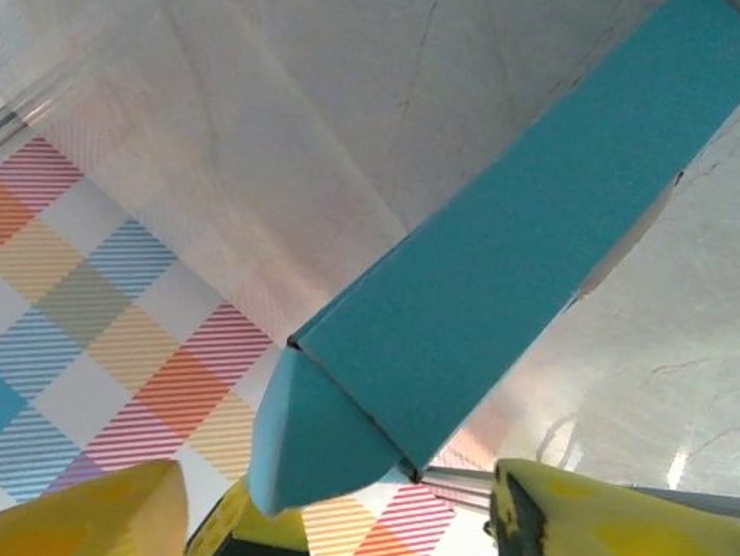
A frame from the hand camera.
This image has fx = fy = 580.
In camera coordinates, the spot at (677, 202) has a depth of 19.3 centimeters.
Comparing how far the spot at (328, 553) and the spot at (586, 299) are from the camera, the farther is the spot at (328, 553).
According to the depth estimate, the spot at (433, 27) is 20.0 centimeters from the camera.
